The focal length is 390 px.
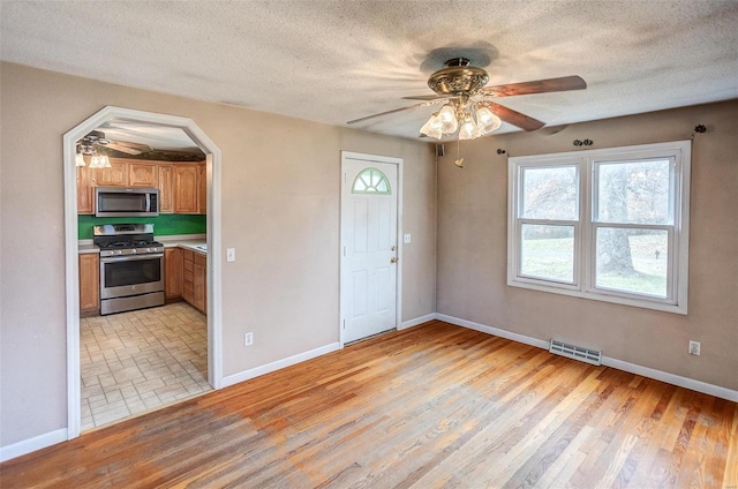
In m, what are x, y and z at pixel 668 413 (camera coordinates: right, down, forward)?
(2.25, 1.27, 2.90)

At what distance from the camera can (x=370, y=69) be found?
91.4 inches

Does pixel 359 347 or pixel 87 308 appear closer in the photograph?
pixel 359 347

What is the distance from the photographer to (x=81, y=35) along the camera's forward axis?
1.90 m

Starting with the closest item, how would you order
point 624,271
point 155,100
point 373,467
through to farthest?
1. point 373,467
2. point 155,100
3. point 624,271

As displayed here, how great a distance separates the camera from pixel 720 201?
3.10 m

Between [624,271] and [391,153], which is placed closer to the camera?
[624,271]

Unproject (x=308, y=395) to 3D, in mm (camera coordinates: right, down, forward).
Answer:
(-498, 1237, 3180)

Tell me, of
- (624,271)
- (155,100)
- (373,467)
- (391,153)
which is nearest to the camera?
(373,467)

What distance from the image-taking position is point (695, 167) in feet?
10.5

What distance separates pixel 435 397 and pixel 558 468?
103cm

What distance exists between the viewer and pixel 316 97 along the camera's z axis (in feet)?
9.63

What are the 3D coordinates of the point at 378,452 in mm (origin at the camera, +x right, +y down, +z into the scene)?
(62, 1311, 2438)

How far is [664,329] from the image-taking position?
3.43 metres

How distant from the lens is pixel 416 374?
3.57 metres

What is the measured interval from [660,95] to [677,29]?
4.10 ft

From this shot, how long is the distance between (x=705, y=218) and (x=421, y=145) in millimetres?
2910

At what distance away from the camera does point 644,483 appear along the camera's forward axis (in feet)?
7.14

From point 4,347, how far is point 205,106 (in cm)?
208

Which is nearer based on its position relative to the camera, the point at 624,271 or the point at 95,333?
the point at 624,271

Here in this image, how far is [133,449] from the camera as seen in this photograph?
8.04 ft

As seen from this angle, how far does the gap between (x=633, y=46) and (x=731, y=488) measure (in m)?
2.45

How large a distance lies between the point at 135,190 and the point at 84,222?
841mm
